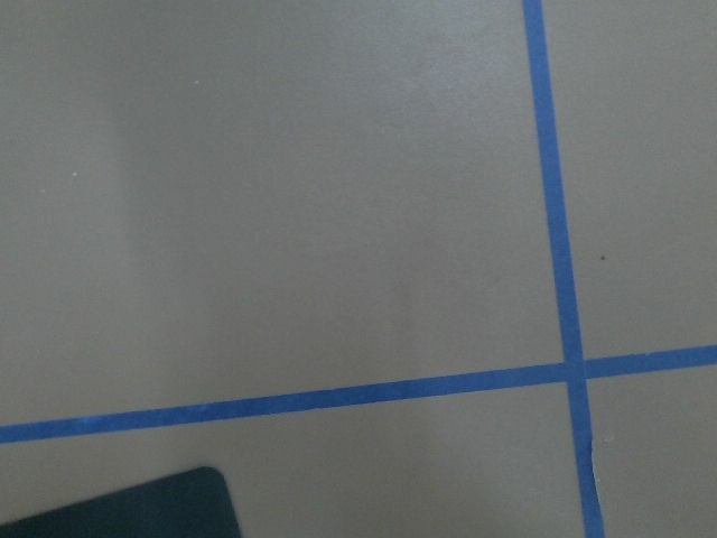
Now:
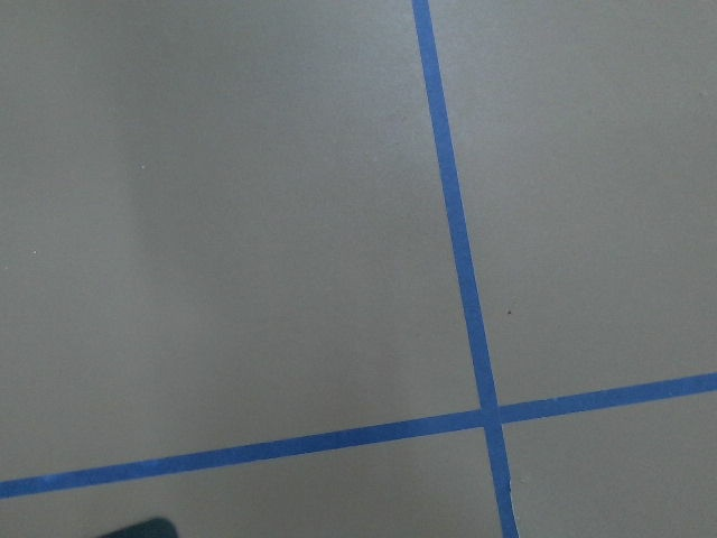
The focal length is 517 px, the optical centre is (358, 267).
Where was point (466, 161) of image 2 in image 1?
[562, 84]
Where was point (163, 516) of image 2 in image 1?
[211, 464]
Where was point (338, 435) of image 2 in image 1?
[405, 385]
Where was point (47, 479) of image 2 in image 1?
[86, 420]
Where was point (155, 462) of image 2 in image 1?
[203, 407]
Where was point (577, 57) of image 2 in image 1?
out of view
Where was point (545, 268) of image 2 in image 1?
[645, 209]
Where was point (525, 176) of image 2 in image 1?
[630, 103]
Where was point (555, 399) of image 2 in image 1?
[648, 355]
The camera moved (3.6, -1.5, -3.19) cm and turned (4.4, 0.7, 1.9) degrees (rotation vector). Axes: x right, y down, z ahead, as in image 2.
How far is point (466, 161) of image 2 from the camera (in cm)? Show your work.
Match in image 1: (562, 84)
Lens distortion: small
Without the rotation = (562, 84) rotated by (-4.4, -0.7, -1.9) degrees = (545, 122)
Disparity in x = 545 − 466 = 79 px
Pixels from centre = 545 − 358 = 187 px
Depth = (focal length × move right − pixels from centre × move ahead) / disparity = (517 × 3.6 − 187 × (-3.19)) / 79 = (1861.2 − (-596.53)) / 79 = 2457.73 / 79 = 31.1 cm
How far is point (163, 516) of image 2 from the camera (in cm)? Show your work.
Match in image 1: (211, 464)
Lens distortion: small
Without the rotation = (211, 464) rotated by (-4.4, -0.7, -1.9) degrees = (207, 517)
Disparity in x = 207 − 163 = 44 px
Pixels from centre = 207 − 358 = -151 px
Depth = (focal length × move right − pixels from centre × move ahead) / disparity = (517 × 3.6 − (-151) × (-3.19)) / 44 = (1861.2 − 481.69) / 44 = 1379.51 / 44 = 31.4 cm
